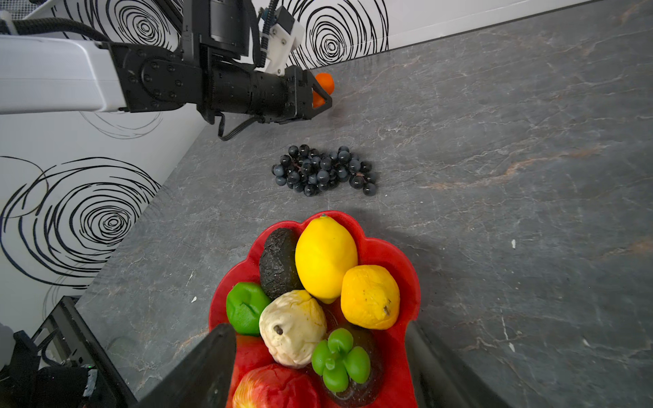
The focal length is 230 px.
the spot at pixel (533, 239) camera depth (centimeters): 22.5
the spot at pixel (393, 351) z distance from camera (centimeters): 20.8
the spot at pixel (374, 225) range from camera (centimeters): 30.5
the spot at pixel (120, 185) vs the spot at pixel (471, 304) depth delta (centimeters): 40.3
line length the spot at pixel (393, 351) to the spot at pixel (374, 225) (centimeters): 13.8
